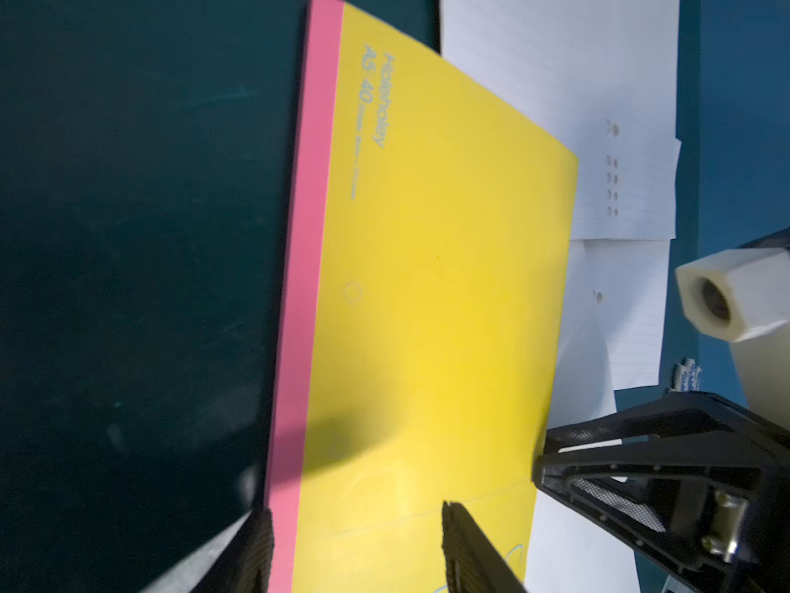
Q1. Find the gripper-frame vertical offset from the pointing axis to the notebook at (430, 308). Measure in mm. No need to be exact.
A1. up 30

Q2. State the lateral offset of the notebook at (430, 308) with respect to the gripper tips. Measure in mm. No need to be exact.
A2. right 27

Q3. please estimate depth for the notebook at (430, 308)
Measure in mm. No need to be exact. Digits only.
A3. 131

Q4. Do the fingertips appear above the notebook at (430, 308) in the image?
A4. no

